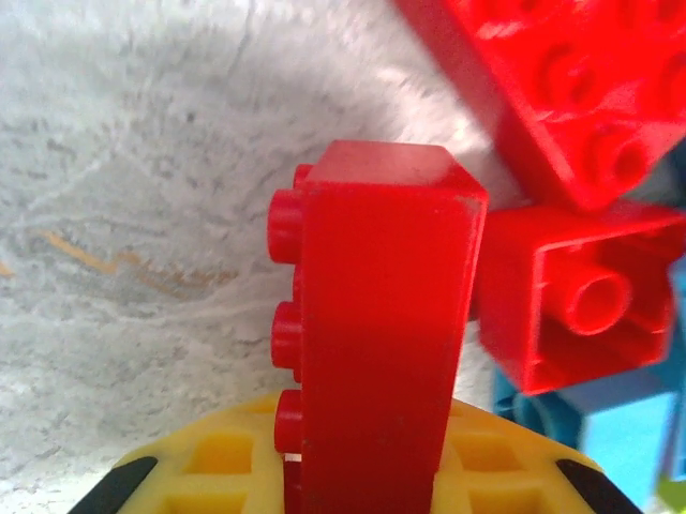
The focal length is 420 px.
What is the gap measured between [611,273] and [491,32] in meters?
0.046

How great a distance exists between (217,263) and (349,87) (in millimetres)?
42

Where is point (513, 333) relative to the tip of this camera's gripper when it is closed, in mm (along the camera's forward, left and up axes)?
(-13, -30, 20)

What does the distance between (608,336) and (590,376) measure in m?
0.011

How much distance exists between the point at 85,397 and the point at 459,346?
80 mm

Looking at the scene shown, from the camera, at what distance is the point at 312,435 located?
5.2 centimetres

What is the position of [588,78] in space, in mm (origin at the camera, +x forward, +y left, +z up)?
(65, -38, 28)

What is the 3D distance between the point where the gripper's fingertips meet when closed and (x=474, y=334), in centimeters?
3.5

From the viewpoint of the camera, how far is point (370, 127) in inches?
3.13

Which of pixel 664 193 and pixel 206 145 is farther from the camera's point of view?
pixel 664 193

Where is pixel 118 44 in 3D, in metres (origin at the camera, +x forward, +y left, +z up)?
(0.066, 0.036, 0.034)

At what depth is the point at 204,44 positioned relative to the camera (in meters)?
0.069

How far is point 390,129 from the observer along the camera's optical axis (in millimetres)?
80

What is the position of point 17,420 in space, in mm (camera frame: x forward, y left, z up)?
(84, 67, -33)

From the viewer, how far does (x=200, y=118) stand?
0.072 meters

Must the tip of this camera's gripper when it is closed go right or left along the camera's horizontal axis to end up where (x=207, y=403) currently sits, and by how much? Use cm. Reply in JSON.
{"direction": "left", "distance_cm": 3.3}

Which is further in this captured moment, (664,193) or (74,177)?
(664,193)

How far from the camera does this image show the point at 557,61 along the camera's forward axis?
0.063m

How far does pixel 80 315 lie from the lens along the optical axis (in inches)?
3.14

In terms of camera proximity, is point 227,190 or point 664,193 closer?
point 227,190

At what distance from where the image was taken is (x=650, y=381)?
0.081 metres

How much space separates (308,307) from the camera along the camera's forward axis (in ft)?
0.147

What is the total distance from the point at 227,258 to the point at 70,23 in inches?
1.77
